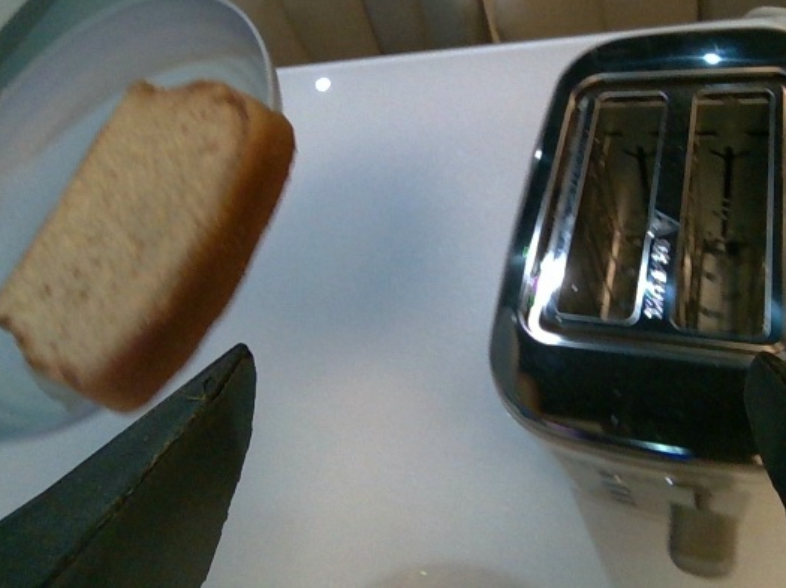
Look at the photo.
If this photo were mirrored side-to-side, on which side of centre would the toaster be: right or left?
Left.
Compared with panning left, does panning the camera right carry less or more chance of the toaster blocking the middle of the view?
More.
Hit the plate seen at (169, 38) sideways toward the nearest side edge of the frame. Which way is that, left or right?
Left.
